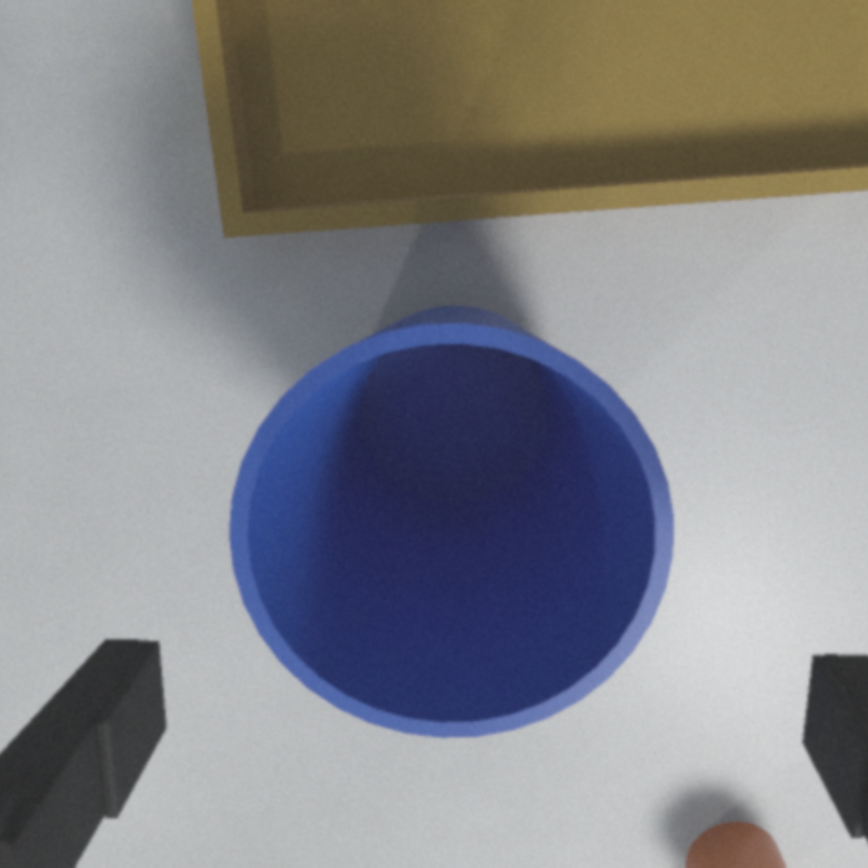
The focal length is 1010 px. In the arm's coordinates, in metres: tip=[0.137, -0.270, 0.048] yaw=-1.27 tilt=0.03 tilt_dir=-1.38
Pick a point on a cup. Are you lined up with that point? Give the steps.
Cup: pixel (451, 527)
Where the gripper would land: (473, 448)
Gap right in the picture ~ -0.005 m
Gap up in the picture ~ -0.015 m
Picture right, in the arm's axes = (cos(yaw), sin(yaw)) = (cos(-1.27), sin(-1.27)) = (0.296, -0.955)
Picture up, in the arm's axes = (-sin(yaw), cos(yaw)) = (0.955, 0.296)
Move = gap right * picture right + gap up * picture up = -0.005 * (0.296, -0.955) + (-0.015) * (0.955, 0.296) = (-0.016, 0.000) m
New position = tip + move = (0.137, -0.270) + (-0.016, 0.000) = (0.121, -0.270) m
Length of the move = sqrt((-0.016)**2 + 0.000**2) = 0.016 m
Lined up (within 0.02 m)? 0.016 < 0.02, so yes
